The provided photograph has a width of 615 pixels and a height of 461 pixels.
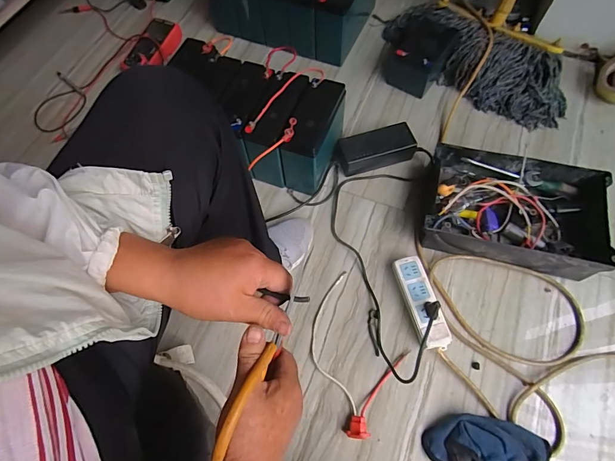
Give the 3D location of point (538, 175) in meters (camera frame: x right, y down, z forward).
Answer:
(0.485, -0.116, 0.788)

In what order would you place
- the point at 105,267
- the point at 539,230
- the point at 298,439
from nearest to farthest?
the point at 105,267 → the point at 298,439 → the point at 539,230

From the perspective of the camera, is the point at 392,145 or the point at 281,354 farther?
the point at 392,145

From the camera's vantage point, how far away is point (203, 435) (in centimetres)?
45.9

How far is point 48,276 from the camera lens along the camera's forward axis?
22.6 cm

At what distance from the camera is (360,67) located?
103.6 cm

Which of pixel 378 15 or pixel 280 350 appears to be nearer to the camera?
pixel 280 350

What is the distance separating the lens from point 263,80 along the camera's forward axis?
30.58 inches

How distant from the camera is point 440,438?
613mm

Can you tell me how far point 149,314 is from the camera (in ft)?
1.225

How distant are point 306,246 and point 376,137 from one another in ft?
0.994

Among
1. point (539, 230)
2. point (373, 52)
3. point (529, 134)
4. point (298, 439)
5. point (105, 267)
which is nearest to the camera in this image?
point (105, 267)

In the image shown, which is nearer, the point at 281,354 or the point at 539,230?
the point at 281,354

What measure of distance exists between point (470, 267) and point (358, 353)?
0.953ft

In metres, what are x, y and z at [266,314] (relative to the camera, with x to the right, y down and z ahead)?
(-0.036, 0.074, 0.326)

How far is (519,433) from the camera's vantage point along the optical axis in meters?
0.612

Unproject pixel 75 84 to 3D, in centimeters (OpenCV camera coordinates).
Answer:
(-65.7, -41.4, 104.1)

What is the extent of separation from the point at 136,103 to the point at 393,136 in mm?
615

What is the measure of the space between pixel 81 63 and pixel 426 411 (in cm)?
126.2

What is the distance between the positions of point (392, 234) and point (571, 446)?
1.539 ft

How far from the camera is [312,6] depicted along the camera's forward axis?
2.923ft

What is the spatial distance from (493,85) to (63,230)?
3.200 ft

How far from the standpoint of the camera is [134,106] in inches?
14.08
